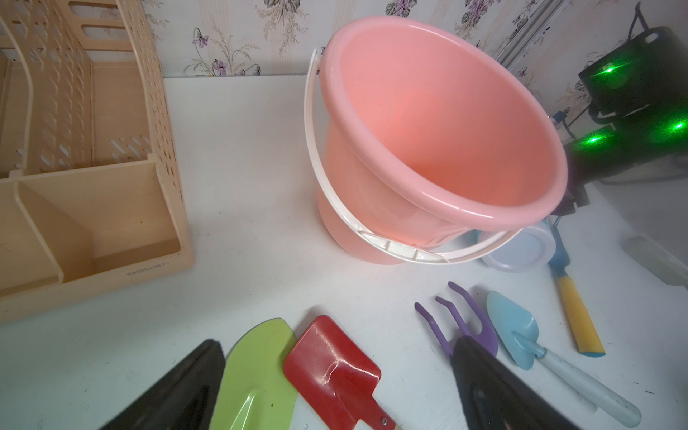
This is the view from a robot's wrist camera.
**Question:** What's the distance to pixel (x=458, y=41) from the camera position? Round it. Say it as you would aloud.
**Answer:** twenty-five centimetres

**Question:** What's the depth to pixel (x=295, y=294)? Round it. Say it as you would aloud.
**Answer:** twenty-seven centimetres

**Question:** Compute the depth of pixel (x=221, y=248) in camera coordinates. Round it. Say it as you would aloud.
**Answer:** twenty-seven centimetres

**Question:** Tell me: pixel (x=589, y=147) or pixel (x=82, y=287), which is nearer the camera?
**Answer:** pixel (x=82, y=287)

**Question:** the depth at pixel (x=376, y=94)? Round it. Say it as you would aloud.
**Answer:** twenty-eight centimetres

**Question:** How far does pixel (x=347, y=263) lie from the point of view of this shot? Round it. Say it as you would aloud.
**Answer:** thirty centimetres

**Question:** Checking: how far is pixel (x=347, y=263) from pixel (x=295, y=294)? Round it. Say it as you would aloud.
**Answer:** seven centimetres

